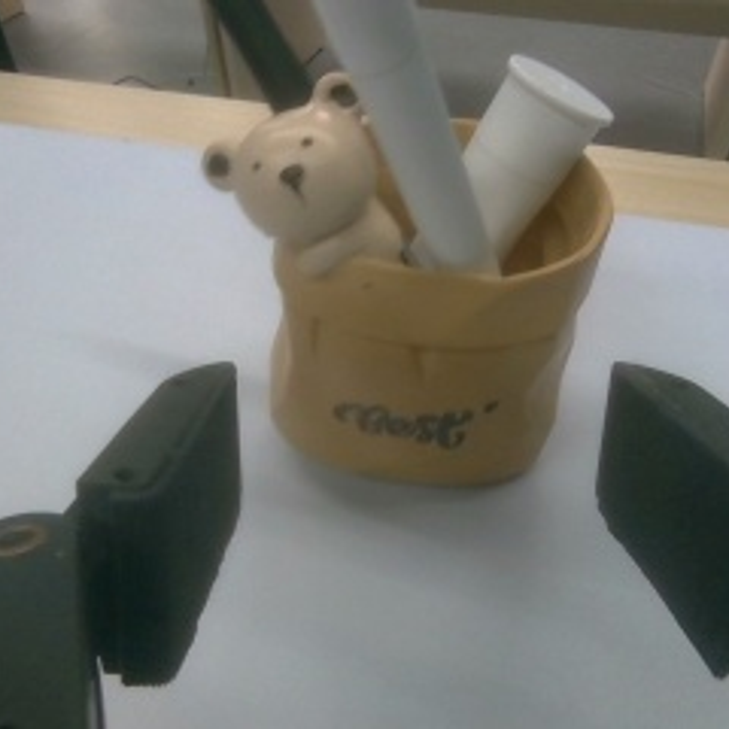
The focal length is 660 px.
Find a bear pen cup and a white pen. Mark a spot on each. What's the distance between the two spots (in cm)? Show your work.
Bear pen cup: pixel (420, 356), depth ≈ 14.7 cm
White pen: pixel (414, 119), depth ≈ 12.1 cm
Gap across the image ≈ 4.3 cm
Depth gap = 14.7 − 12.1 = 2.6 cm
Straight-line distance = √(gap across the image² + depth gap²) = √(4.3² + 2.6²) = 5.0 cm
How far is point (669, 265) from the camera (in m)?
0.255
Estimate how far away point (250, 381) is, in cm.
21.9
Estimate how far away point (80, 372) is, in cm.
22.4
